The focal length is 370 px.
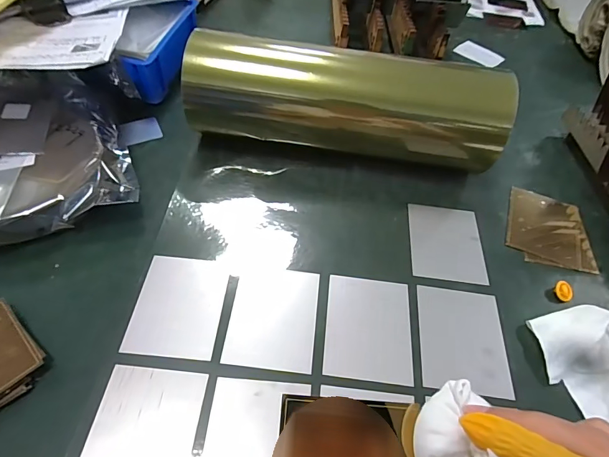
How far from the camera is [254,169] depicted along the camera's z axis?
18.01 inches

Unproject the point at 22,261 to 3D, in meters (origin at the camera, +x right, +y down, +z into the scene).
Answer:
(-0.278, 0.032, 0.367)

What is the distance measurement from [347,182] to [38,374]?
0.358m

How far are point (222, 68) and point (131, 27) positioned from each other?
0.213m

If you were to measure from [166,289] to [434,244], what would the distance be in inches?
11.24

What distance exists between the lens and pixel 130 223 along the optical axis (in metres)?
0.400

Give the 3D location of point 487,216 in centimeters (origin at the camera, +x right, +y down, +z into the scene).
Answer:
(21.4, -1.4, 43.7)

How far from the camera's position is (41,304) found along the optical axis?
13.48 inches

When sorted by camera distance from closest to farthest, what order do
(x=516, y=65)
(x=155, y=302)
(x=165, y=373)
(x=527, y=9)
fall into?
(x=165, y=373) < (x=155, y=302) < (x=516, y=65) < (x=527, y=9)

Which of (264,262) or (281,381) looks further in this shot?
(264,262)

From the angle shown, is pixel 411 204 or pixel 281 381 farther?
pixel 411 204

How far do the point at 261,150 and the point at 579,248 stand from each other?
0.391m

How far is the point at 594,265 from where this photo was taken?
0.408 m

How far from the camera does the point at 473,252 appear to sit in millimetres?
408

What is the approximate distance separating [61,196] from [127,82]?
202mm

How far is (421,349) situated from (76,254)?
0.349 meters

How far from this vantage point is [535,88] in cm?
59.6

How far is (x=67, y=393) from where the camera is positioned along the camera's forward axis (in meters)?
0.299

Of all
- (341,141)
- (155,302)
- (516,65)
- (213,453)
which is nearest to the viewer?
(213,453)

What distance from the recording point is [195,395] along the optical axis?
0.308 m

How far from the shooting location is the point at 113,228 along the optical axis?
1.300 ft

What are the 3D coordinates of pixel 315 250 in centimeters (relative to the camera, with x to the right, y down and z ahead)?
(1.2, 2.4, 39.9)

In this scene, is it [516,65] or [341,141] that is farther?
[516,65]
